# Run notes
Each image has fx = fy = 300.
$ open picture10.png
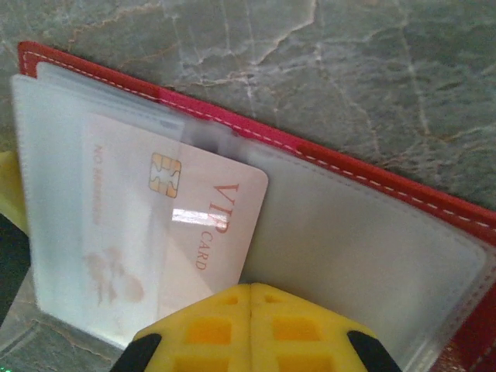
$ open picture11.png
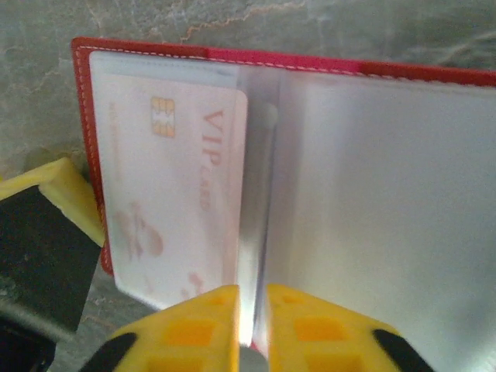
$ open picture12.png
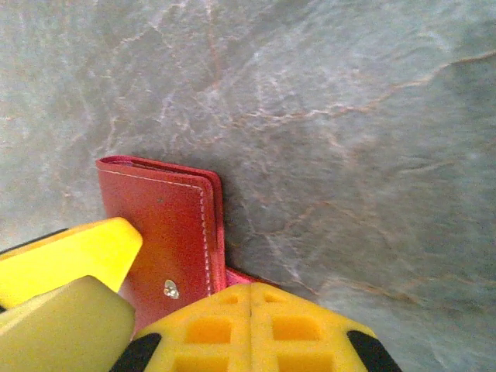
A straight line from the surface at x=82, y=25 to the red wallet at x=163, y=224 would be 11 centimetres long.
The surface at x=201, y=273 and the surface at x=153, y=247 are 3 centimetres apart.
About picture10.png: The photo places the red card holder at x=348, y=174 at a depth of 7 centimetres.
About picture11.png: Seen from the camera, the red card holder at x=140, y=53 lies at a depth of 10 centimetres.
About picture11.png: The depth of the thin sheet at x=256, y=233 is 9 centimetres.
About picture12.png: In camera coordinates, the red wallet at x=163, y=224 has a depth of 12 centimetres.
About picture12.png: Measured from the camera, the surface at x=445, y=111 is 7 centimetres away.
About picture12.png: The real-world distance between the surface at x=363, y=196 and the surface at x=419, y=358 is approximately 5 centimetres.
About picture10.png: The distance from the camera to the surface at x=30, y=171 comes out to 11 centimetres.
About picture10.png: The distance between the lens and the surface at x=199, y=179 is 9 centimetres.
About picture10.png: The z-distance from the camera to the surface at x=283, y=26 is 7 centimetres.
